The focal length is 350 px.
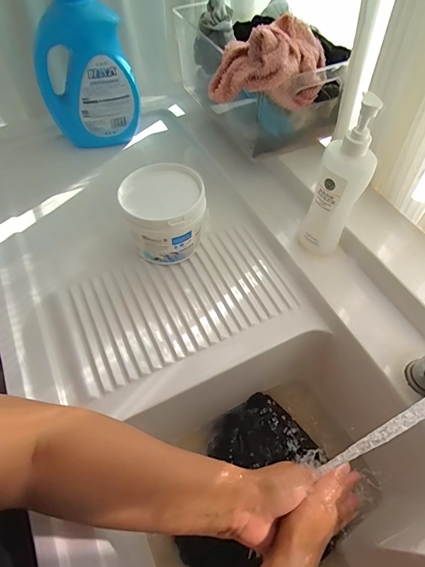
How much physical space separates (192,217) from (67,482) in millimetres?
329

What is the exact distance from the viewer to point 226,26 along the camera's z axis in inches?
25.08

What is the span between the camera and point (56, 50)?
67.5 centimetres

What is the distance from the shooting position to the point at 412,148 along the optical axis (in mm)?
491

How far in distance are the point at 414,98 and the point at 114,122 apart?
0.53 m

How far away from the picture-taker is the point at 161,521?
31.3cm

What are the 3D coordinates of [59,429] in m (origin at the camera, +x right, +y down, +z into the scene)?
(-0.133, 0.126, 0.307)

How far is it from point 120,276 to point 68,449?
282mm

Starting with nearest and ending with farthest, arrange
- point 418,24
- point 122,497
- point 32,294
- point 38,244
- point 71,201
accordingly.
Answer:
point 122,497, point 418,24, point 32,294, point 38,244, point 71,201

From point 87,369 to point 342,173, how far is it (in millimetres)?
405

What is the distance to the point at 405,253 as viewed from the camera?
57.7cm

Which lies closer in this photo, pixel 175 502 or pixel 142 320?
pixel 175 502

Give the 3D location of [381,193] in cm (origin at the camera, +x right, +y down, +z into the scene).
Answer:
(28.7, -15.4, 60.3)

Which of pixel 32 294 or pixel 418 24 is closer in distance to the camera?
pixel 418 24

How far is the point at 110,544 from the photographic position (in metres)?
0.37

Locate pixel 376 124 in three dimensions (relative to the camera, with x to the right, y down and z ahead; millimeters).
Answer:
(240, -232, 517)

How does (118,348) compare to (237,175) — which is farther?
(237,175)

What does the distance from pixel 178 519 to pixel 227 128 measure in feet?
2.53

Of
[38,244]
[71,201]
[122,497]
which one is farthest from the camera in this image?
[71,201]

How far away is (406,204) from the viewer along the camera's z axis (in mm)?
545

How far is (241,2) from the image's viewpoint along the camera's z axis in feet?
2.37

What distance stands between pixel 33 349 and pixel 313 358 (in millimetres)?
407

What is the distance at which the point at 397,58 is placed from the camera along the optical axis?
44.0cm
